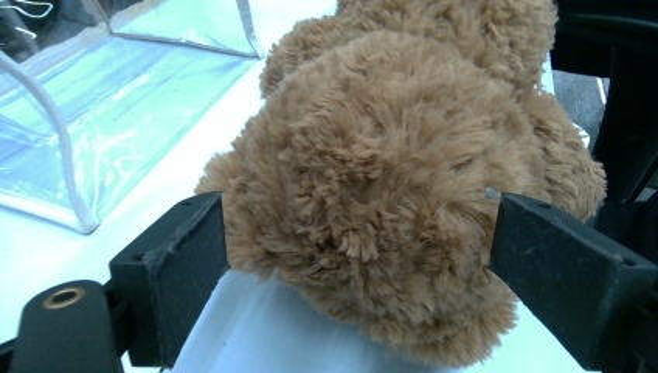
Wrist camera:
Determine whether the surface at (x=28, y=257) is located at a distance greater than 500 mm from the camera.
(A) Yes
(B) No
(B)
Does the surface at (x=486, y=86) fall at a range of less than 200 mm from the camera?
(A) No
(B) Yes
(B)
Find the distance between the surface at (x=216, y=299) and the camera.
(A) 194 mm
(B) 113 mm
(A)
Between the surface at (x=488, y=319) and the surface at (x=601, y=271), which is nearer the lens?
(A) the surface at (x=601, y=271)
(B) the surface at (x=488, y=319)
(A)
